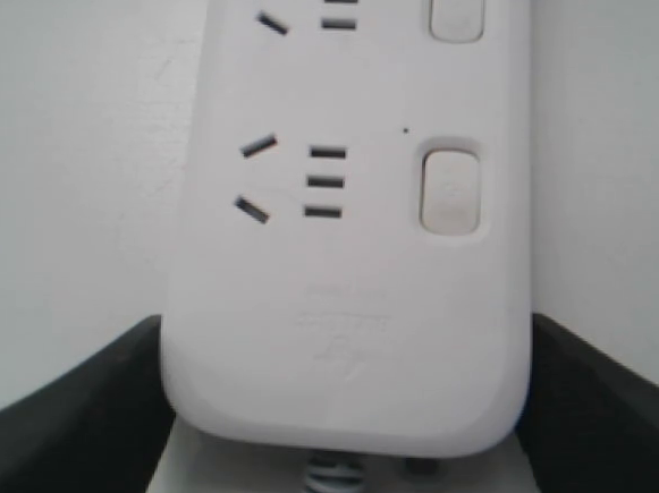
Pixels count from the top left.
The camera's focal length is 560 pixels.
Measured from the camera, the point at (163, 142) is 14.8 centimeters away.
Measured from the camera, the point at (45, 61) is 15.5 centimeters away.
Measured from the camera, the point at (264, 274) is 10.5 centimeters away.
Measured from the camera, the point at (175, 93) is 15.1 centimeters away.
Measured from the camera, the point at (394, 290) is 10.3 centimeters away.
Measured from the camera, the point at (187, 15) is 15.5 centimeters away.
